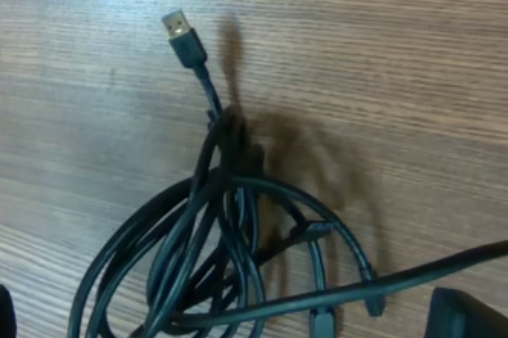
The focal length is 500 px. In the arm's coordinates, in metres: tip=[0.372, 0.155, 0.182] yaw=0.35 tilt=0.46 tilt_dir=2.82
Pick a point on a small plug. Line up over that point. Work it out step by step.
Small plug: at (326, 328)
Where the gripper would land: (355, 145)
Gap right in the image ≈ -0.011 m
Gap up in the image ≈ -0.109 m
Image right, in the arm's axes = (cos(yaw), sin(yaw)) = (cos(0.35), sin(0.35)) = (0.939, 0.343)
Image up, in the arm's axes = (-sin(yaw), cos(yaw)) = (-0.343, 0.939)
Move = gap right * image right + gap up * image up = -0.011 * (0.939, 0.343) + (-0.109) * (-0.343, 0.939) = (0.027, -0.106) m
Goal = tip + move = (0.372, 0.155) + (0.027, -0.106) = (0.399, 0.049) m
Length of the move = sqrt(0.027^2 + (-0.106)^2) = 0.109 m
Lined up already (within 0.02 m)? 0.109 >= 0.02, so no
